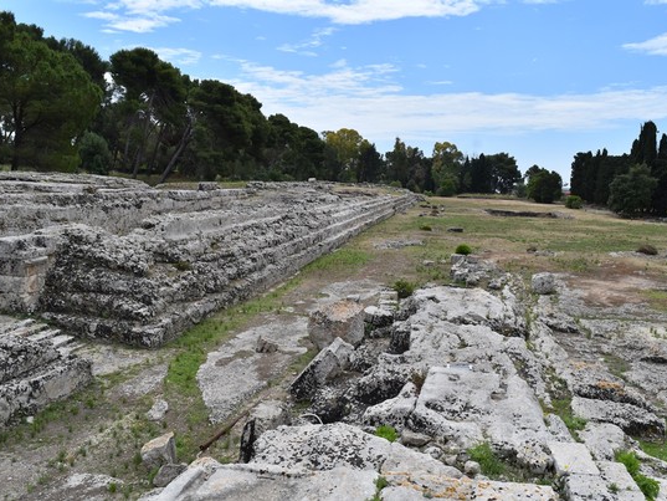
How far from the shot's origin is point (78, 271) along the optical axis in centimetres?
963

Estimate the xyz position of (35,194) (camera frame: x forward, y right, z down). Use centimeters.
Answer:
(1227, -667, -125)

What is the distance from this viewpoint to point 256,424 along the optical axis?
18.2ft

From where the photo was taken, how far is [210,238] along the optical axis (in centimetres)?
1283

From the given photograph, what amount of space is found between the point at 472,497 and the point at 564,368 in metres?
4.42

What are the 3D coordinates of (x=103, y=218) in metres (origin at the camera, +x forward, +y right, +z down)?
(13.24, -5.56, -0.78)

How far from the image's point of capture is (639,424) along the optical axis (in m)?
6.00

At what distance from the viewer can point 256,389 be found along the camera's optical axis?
7328 mm

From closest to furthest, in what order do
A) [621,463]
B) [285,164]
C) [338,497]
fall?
[338,497]
[621,463]
[285,164]

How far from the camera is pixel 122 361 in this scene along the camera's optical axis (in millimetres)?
8122

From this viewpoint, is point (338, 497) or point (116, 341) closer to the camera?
point (338, 497)

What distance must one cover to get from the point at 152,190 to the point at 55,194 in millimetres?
4341

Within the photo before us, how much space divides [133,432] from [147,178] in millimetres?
39002

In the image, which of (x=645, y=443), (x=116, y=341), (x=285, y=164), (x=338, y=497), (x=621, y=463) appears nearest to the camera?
(x=338, y=497)

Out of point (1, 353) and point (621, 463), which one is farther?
point (1, 353)

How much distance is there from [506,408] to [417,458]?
1.54 m

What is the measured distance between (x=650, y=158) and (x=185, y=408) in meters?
47.4

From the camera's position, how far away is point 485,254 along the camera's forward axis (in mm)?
19624

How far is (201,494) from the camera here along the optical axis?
3.97 metres

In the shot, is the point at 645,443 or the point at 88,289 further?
the point at 88,289

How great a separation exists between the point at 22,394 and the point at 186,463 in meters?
2.23

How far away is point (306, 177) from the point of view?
208 ft

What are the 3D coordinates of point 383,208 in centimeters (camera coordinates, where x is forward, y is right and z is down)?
(3494, 322, -273)
